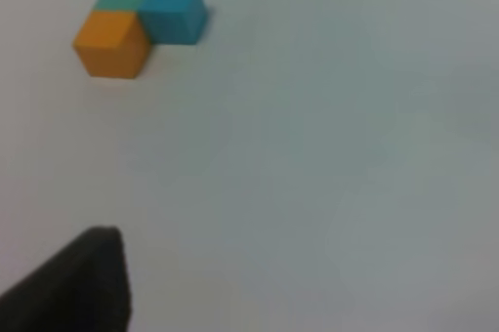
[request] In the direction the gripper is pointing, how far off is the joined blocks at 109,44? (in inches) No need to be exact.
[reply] About 14 in.
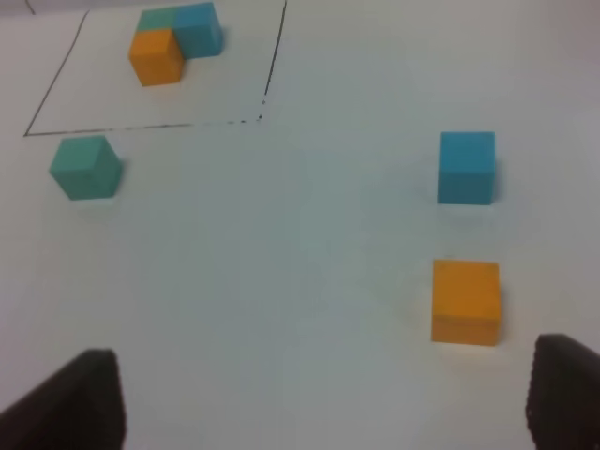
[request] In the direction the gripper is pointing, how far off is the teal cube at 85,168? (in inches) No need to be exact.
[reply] About 14 in.
